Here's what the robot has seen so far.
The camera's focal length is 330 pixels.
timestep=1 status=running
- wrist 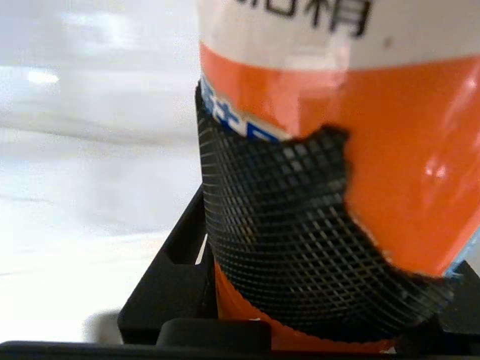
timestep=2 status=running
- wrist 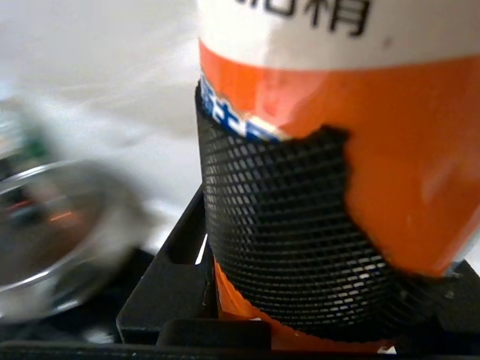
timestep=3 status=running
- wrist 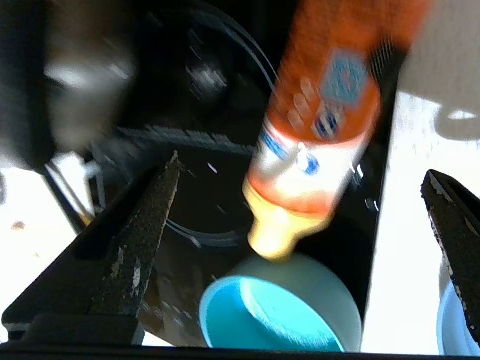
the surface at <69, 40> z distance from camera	218 mm.
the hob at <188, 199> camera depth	289 mm.
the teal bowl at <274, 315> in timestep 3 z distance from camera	272 mm.
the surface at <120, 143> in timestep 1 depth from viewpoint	435 mm.
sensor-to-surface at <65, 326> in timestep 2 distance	518 mm.
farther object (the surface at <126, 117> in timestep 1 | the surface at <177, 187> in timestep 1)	The surface at <177, 187> in timestep 1.
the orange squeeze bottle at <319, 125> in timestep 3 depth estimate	149 mm.
